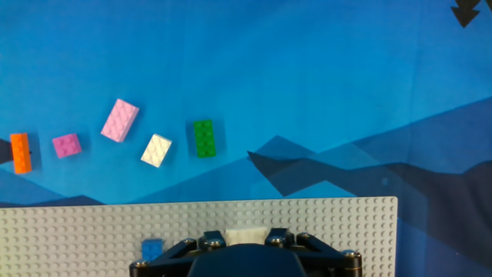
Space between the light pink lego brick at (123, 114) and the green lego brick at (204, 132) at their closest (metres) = 0.046
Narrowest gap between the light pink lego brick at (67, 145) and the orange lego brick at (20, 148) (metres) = 0.025
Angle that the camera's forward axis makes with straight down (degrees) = 6
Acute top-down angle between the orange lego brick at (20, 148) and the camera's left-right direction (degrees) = 86
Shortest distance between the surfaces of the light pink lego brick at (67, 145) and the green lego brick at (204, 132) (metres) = 0.095
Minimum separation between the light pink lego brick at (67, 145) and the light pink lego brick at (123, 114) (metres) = 0.023
